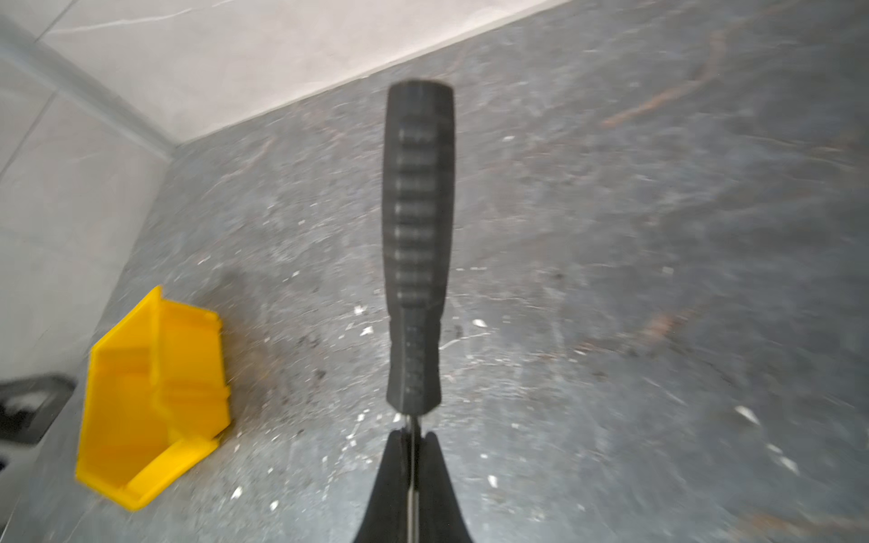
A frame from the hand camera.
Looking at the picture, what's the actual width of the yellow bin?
16.1 cm
